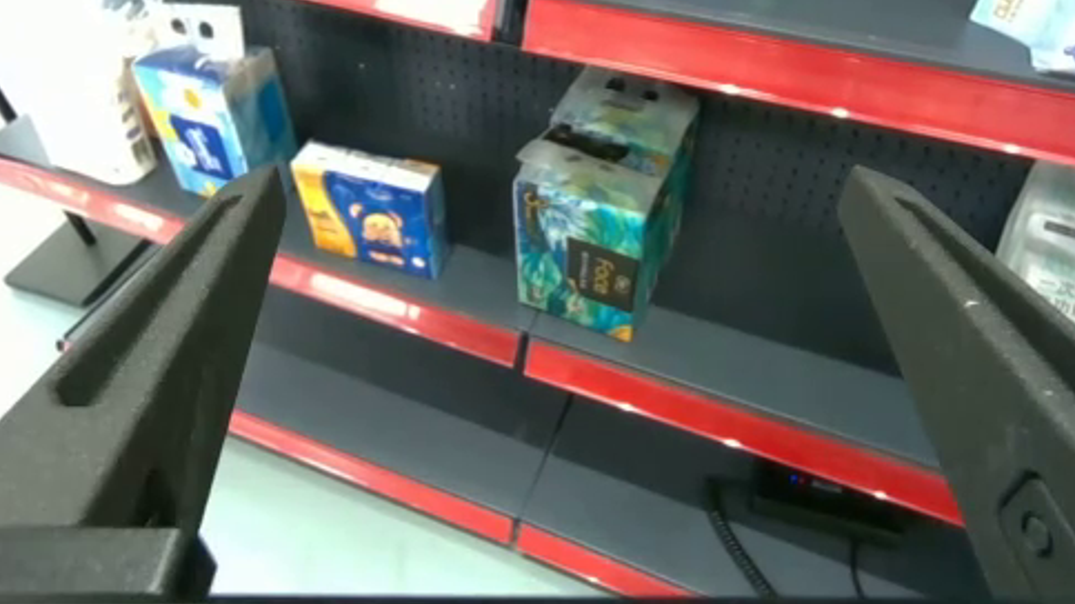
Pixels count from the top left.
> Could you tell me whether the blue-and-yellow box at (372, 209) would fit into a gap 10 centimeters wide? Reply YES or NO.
NO
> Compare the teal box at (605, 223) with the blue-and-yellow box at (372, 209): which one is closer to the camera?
The teal box
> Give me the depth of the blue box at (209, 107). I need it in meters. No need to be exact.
0.77 meters
